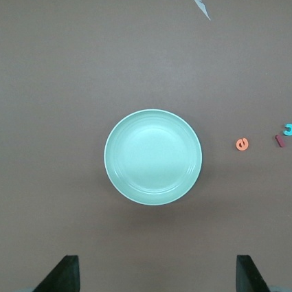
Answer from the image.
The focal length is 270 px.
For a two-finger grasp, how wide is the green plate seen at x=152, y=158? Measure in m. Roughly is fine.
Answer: 0.20
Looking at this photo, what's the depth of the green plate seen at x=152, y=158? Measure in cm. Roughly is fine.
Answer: 56
